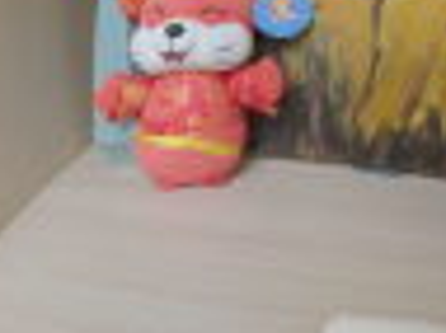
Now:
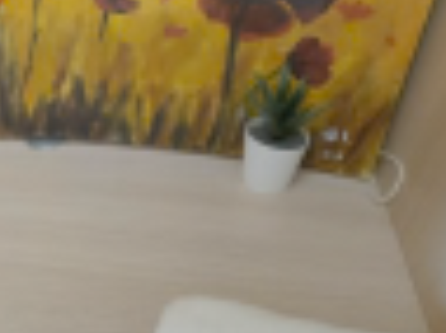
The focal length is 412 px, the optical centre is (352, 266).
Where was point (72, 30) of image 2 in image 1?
[426, 58]
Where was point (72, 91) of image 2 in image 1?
[425, 121]
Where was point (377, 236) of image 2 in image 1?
out of view
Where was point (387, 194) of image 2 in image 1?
out of view
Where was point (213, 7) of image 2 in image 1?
out of view
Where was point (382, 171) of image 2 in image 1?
out of view
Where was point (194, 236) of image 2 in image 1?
out of view
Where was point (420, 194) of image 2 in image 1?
out of view
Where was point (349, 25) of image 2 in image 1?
out of view
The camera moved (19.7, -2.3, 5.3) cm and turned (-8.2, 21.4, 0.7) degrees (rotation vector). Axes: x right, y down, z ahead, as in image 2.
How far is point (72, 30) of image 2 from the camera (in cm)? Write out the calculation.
In image 1: (426, 58)
Lens distortion: too large to triangulate
Estimated depth ≈ 25.6 cm
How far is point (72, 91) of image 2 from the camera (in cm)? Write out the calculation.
In image 1: (425, 121)
Lens distortion: too large to triangulate
Estimated depth ≈ 29.3 cm
